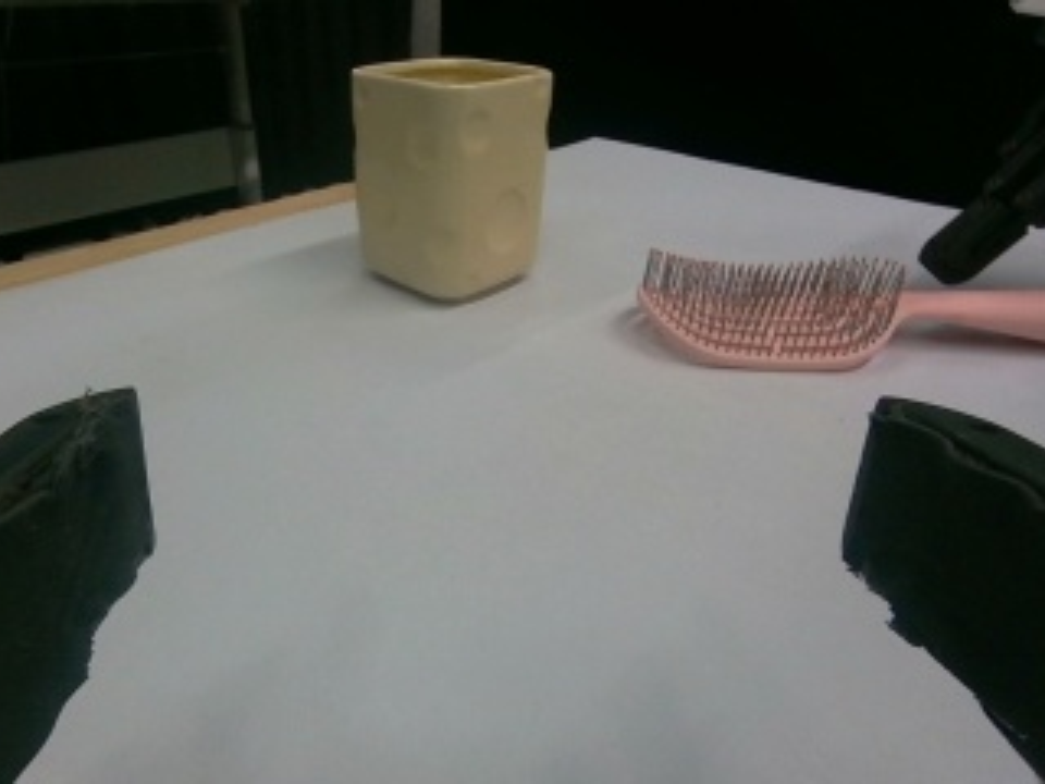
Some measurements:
If the arm must approach the cup from the side without crossing over the pink hairbrush in the image, should it come from the left or right?
left
Would the left-right distance between the pink hairbrush and the cup start shrinking if the pink hairbrush rolled toward the left of the picture?
yes
